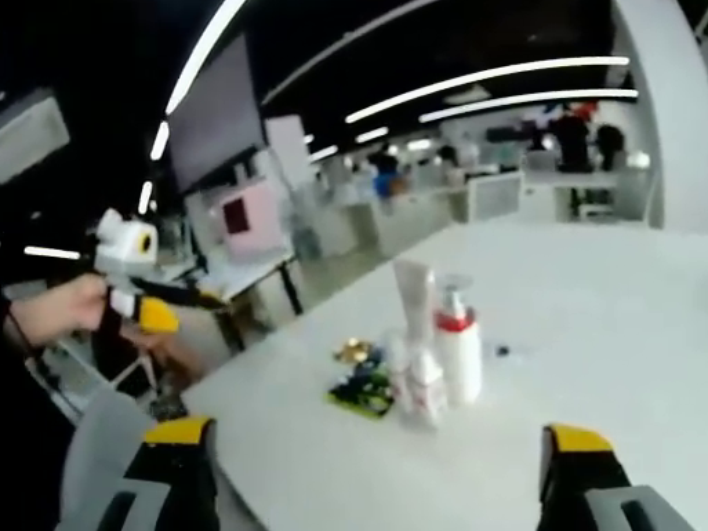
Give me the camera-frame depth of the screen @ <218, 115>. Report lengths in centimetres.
around 67.4 centimetres

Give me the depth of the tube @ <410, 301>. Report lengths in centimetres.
around 32.9 centimetres

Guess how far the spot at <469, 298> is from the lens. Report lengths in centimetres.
around 57.5 centimetres

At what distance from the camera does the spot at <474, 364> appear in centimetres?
around 29.5 centimetres

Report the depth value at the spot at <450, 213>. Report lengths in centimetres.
around 261.5 centimetres

